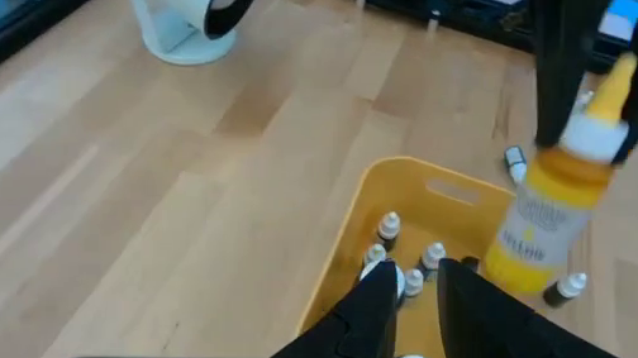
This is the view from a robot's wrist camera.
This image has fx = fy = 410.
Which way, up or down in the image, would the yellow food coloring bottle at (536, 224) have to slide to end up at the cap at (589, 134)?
up
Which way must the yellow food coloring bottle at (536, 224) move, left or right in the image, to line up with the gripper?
left
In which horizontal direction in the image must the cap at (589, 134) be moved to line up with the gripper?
left
